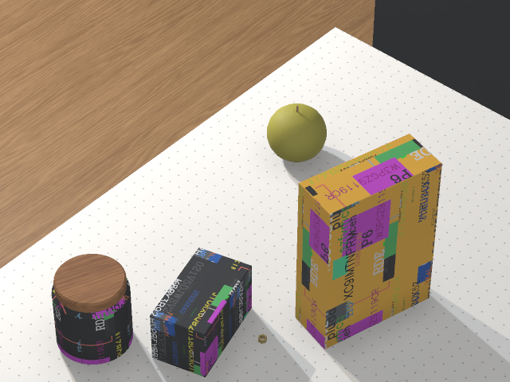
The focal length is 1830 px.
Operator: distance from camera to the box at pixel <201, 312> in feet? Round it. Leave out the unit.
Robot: 7
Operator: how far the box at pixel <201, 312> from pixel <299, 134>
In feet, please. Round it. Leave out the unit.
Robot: 1
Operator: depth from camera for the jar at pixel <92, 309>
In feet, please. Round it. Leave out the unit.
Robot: 7
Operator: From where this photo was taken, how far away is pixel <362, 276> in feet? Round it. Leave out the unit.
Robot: 7
